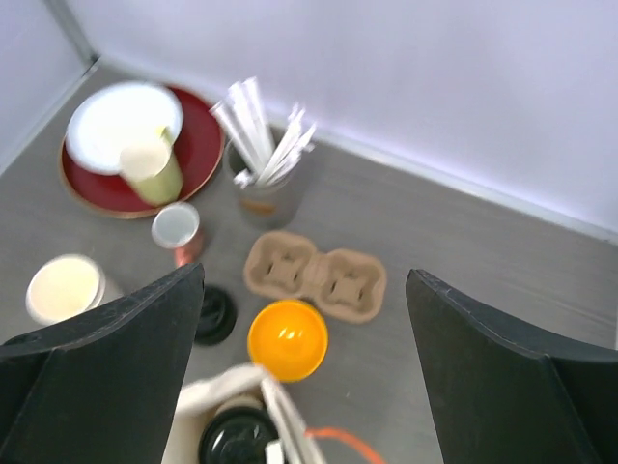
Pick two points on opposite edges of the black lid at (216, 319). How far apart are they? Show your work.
Actual size ≈ 8.3 cm
Opposite edges: (212, 344), (222, 289)
Size in the image = √((222 - 212)² + (344 - 289)²) = 56 px
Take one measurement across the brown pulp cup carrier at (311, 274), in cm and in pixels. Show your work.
Actual size ≈ 21.4 cm
Opposite edges: (248, 256), (383, 295)
Size in the image = √((383 - 248)² + (295 - 256)²) = 141 px
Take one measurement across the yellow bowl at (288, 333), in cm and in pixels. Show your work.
Actual size ≈ 11.0 cm
Opposite edges: (258, 316), (320, 361)
Size in the image = √((320 - 258)² + (361 - 316)²) = 77 px
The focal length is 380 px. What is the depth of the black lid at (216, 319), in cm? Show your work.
Depth = focal length × actual size / size in the image = 380 × 8.3 / 56 = 56.3 cm
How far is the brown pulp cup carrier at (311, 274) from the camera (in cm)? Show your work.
Depth = focal length × actual size / size in the image = 380 × 21.4 / 141 = 57.7 cm
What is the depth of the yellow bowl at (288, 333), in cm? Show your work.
Depth = focal length × actual size / size in the image = 380 × 11.0 / 77 = 54.3 cm
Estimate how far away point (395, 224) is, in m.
0.677
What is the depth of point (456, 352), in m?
0.101
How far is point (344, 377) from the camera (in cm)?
57.0
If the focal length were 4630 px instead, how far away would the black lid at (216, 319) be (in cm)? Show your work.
Depth = focal length × actual size / size in the image = 4630 × 8.3 / 56 = 686.2 cm
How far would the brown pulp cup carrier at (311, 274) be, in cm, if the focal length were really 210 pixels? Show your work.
Depth = focal length × actual size / size in the image = 210 × 21.4 / 141 = 31.9 cm
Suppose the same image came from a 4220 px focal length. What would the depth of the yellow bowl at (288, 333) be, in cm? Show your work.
Depth = focal length × actual size / size in the image = 4220 × 11.0 / 77 = 602.9 cm
